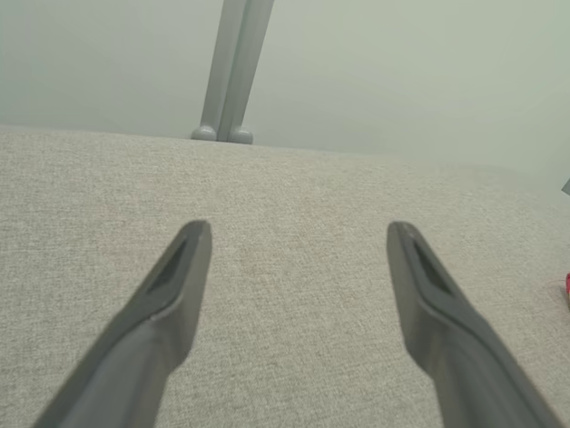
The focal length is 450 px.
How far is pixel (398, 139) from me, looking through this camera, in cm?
90 cm or so.
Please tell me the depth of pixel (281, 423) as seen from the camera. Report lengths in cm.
19 cm.
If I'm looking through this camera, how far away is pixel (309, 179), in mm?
Looks like 384 mm.
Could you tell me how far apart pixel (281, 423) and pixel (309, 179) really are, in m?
Estimated: 0.23 m.
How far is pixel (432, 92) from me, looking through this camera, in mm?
It's roughly 850 mm from the lens.
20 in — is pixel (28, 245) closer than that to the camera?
Yep
